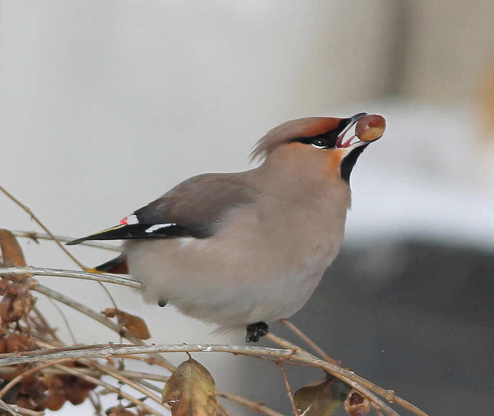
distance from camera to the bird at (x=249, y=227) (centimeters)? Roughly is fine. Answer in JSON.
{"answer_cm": 55}
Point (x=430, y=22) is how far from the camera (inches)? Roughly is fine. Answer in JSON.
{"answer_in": 27}
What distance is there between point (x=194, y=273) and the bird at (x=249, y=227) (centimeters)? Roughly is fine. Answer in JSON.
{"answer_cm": 4}
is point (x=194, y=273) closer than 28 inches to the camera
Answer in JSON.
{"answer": true}
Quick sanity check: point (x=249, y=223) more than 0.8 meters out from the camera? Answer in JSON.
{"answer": false}
